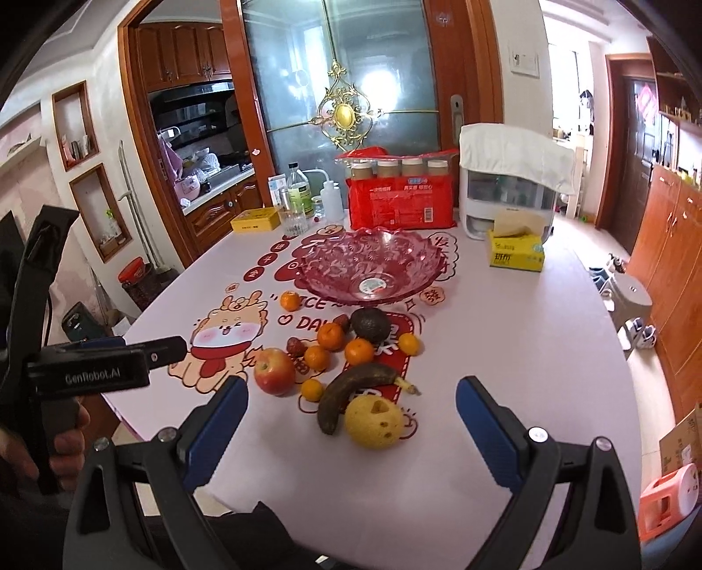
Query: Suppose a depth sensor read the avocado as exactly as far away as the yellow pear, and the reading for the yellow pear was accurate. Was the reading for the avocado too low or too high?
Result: Too low.
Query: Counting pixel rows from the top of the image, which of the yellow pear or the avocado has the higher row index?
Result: The yellow pear.
